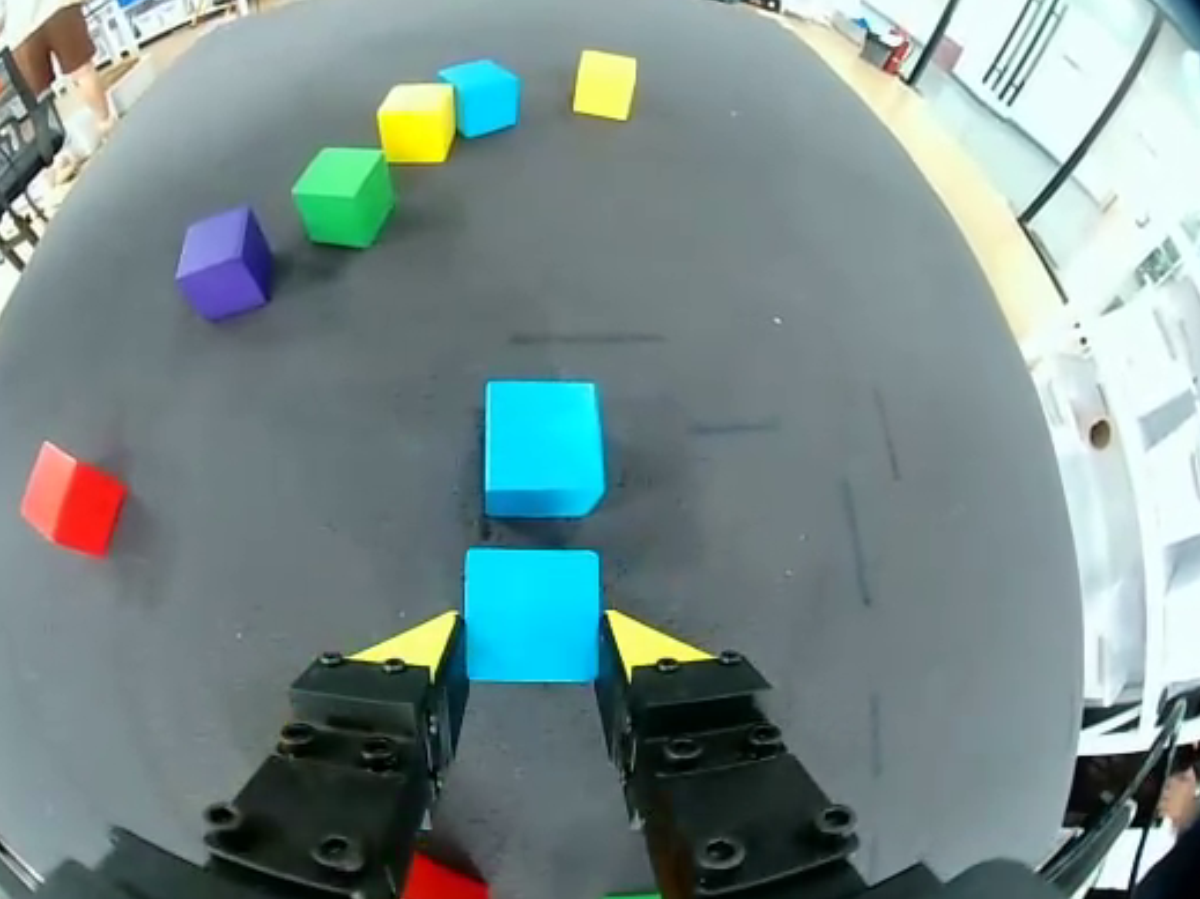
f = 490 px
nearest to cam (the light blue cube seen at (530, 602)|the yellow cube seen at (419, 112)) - the light blue cube
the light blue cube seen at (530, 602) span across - 2.9cm
